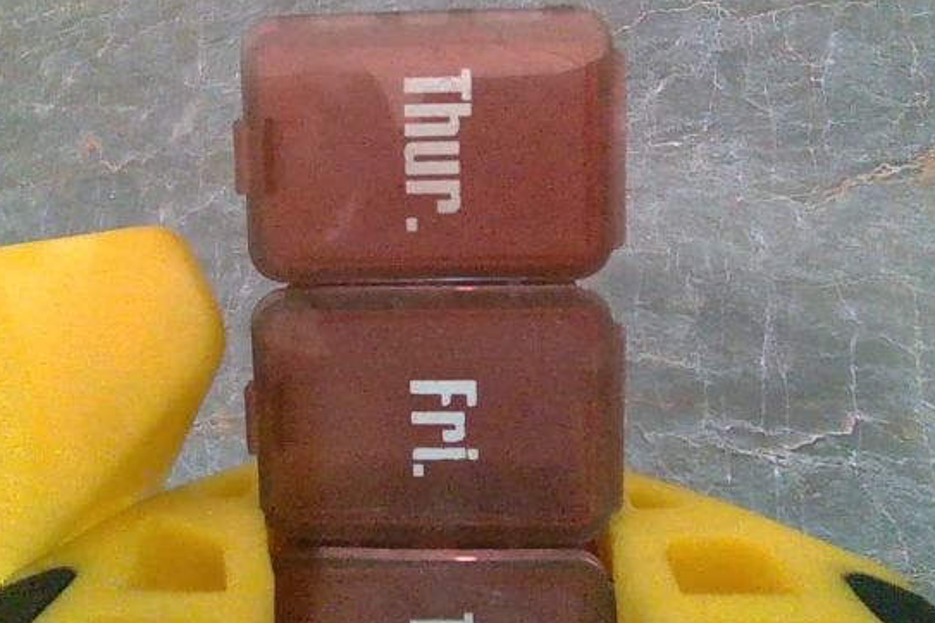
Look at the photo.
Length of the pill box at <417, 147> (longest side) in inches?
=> around 1.6in
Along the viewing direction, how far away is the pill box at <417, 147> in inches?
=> around 2.7in
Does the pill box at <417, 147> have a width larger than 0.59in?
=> yes
